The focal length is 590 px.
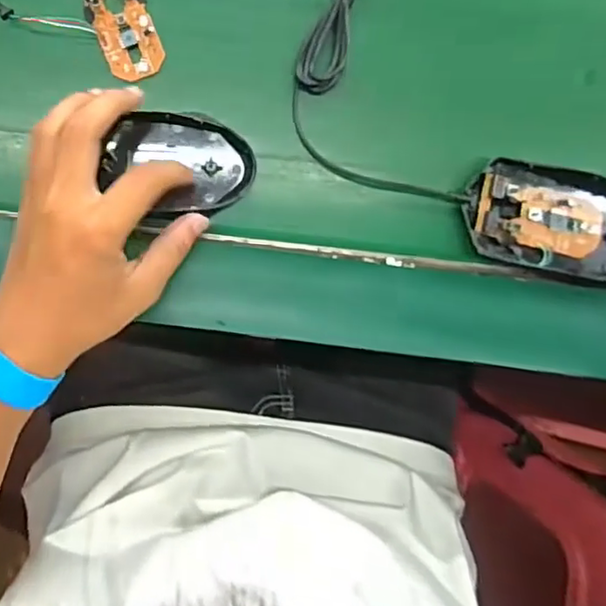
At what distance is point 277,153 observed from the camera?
357 millimetres

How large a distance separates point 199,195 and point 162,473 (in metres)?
0.22

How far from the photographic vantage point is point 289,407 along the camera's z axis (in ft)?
1.68

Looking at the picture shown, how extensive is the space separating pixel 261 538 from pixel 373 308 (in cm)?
18.2

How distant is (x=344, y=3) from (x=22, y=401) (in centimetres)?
29.7

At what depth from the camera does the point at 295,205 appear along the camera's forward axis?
36.9 cm

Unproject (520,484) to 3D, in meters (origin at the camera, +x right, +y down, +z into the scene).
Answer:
(0.257, 0.211, 0.884)

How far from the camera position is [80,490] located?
468mm

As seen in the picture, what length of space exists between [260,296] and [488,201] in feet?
0.48

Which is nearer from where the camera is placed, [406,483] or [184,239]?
[184,239]

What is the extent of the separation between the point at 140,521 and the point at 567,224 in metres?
0.35

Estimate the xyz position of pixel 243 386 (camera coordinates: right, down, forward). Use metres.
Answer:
(-0.054, 0.065, 0.519)

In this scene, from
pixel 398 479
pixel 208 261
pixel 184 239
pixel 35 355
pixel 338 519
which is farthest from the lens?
pixel 398 479

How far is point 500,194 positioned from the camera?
1.228 ft

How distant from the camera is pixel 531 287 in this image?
0.40m

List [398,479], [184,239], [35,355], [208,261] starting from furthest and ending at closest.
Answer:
[398,479]
[208,261]
[184,239]
[35,355]

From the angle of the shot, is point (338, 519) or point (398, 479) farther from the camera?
point (398, 479)

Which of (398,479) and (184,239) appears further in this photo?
(398,479)

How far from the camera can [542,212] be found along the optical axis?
0.38m

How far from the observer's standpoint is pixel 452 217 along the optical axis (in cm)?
37.9

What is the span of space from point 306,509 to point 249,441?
5.8 cm

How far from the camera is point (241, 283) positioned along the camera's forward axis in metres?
0.36

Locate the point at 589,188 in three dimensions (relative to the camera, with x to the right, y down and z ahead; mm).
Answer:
(163, -72, 385)
